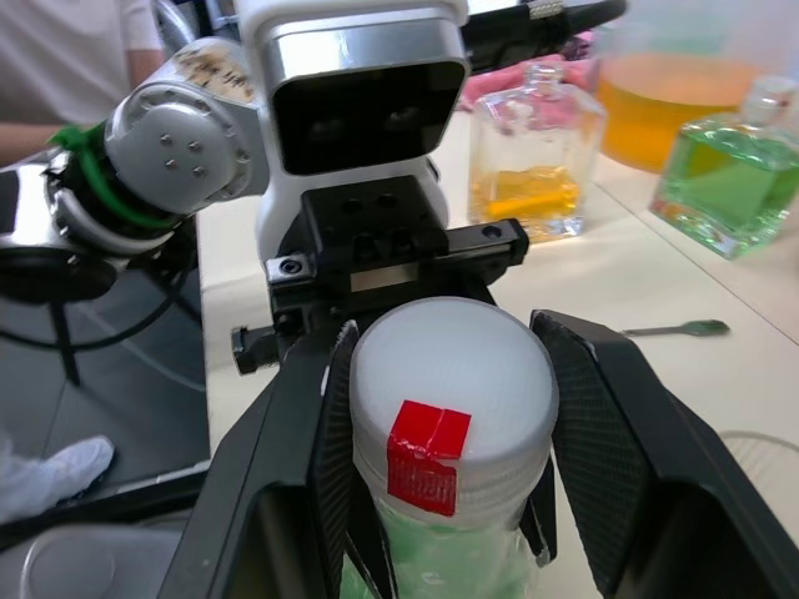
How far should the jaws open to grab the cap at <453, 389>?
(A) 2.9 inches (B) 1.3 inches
B
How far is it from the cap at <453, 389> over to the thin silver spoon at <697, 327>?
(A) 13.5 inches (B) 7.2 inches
A
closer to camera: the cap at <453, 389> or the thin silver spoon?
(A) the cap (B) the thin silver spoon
A
